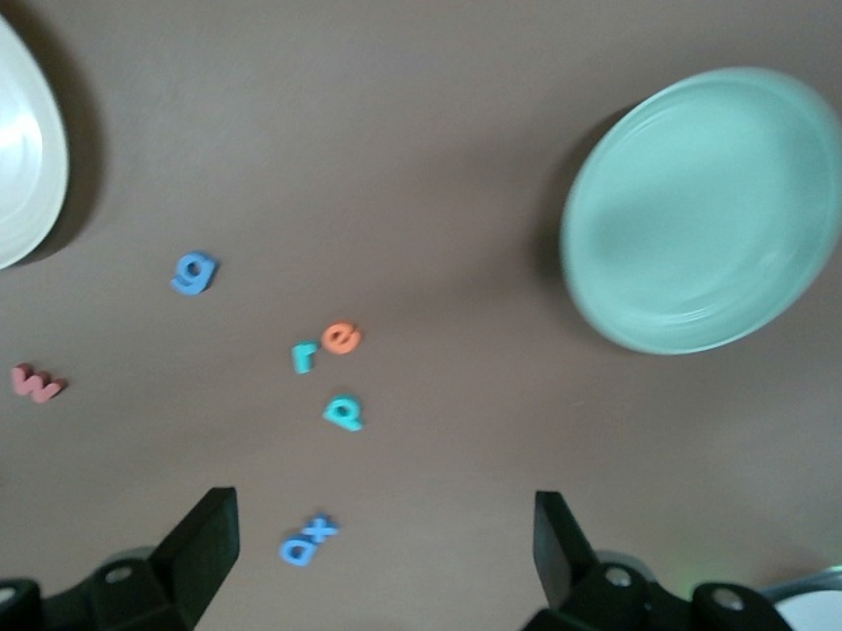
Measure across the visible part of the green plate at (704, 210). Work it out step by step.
Actual size ≈ 20.1 cm
Edge pixels: (701, 74), (701, 351)
Size in pixels = 351 − 74 = 277 px
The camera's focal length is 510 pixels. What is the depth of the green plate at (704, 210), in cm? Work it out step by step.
Distance from the camera = focal length × actual size / size in pixels = 510 × 20.1 / 277 = 37.0 cm
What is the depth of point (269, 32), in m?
0.32
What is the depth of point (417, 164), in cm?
35.7
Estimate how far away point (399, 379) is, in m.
0.42
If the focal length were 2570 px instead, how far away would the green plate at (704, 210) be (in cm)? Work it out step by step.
Distance from the camera = focal length × actual size / size in pixels = 2570 × 20.1 / 277 = 186.5 cm
